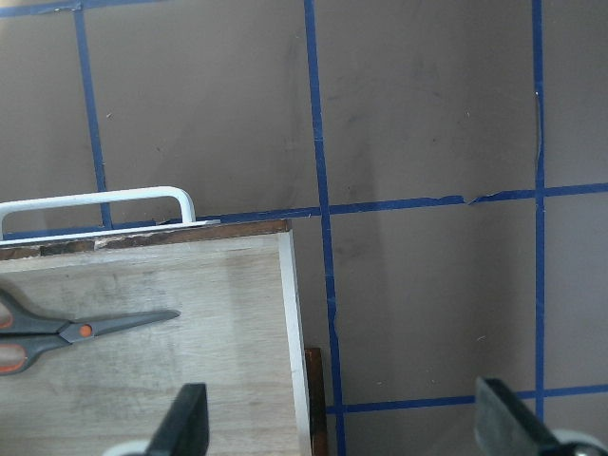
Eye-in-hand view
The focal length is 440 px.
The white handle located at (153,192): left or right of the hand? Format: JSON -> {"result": "left"}
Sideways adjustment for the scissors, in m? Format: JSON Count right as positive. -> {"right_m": -0.254}
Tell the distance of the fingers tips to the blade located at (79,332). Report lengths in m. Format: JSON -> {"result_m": 0.306}
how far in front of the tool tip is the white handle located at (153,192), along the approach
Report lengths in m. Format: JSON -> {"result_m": 0.193}
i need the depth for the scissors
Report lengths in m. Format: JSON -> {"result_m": 0.382}
